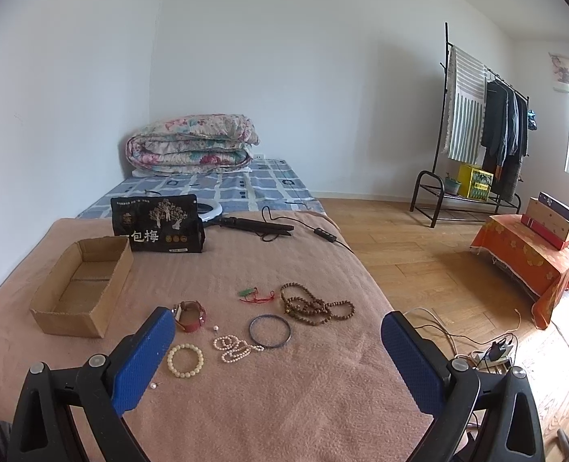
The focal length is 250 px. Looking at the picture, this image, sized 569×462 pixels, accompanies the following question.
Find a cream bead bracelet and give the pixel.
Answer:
[185,360]

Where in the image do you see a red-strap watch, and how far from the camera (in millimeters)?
(190, 315), 398 millimeters

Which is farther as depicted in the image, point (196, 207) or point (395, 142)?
point (395, 142)

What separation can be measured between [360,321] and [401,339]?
367 millimetres

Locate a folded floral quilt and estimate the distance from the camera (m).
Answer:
(192,145), 1.237 m

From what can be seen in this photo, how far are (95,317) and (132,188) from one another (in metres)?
0.950

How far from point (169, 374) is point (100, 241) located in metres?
0.386

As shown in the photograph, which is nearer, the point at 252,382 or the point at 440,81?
the point at 252,382

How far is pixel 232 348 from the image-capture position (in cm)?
35.1

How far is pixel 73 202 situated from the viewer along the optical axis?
0.733 metres

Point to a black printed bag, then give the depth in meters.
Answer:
[156,224], 0.546 meters

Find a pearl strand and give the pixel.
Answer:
(233,348)

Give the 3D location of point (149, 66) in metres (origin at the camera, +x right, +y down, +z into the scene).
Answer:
(-0.953, -1.193, 1.308)

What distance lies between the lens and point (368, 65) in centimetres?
156.0

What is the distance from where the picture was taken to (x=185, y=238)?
0.560 meters

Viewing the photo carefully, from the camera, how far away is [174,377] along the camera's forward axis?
284mm

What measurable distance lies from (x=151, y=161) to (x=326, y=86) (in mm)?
1323

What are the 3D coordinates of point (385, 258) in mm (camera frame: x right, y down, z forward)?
(539, 146, 1251)

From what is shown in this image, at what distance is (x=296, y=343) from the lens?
14.58 inches

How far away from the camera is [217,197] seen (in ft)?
3.275

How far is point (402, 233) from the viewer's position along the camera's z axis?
5.031ft

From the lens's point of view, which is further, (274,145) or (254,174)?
(274,145)

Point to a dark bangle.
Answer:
[269,330]
